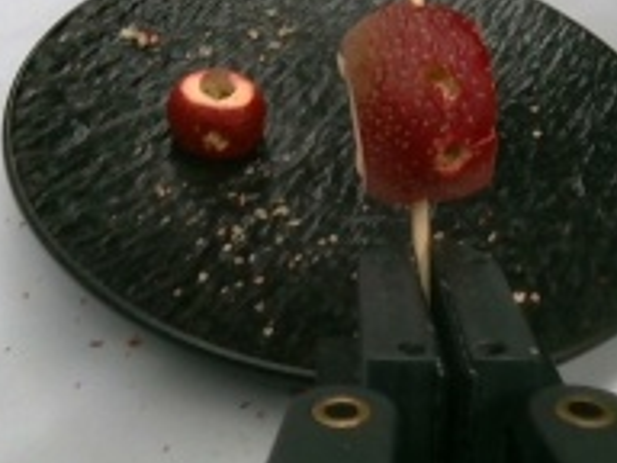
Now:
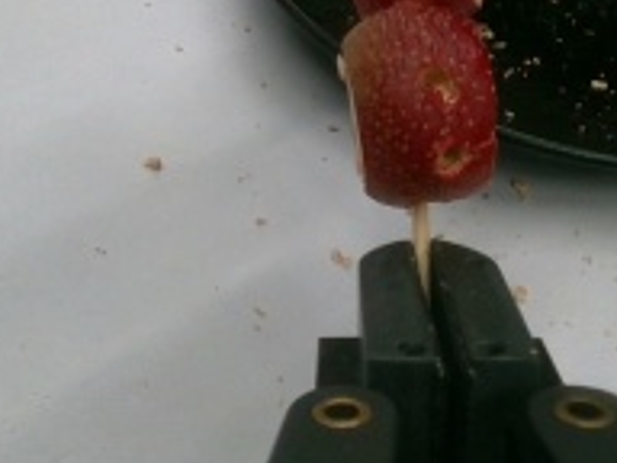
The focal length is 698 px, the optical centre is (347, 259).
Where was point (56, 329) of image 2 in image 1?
out of view
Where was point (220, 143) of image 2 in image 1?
out of view
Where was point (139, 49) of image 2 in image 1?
out of view
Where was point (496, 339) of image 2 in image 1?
on the gripper
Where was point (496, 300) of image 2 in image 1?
on the gripper
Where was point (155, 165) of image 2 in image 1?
out of view
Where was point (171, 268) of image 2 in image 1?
out of view
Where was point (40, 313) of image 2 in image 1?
out of view
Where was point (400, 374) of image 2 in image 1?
on the gripper
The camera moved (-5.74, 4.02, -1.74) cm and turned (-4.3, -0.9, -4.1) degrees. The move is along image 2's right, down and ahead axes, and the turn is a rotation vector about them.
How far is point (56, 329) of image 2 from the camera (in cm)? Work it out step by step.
Match in image 1: out of view, so can't triangulate
Estimated depth: about 14.6 cm
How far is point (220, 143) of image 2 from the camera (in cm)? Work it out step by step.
Match in image 1: out of view, so can't triangulate
Estimated depth: about 18.6 cm
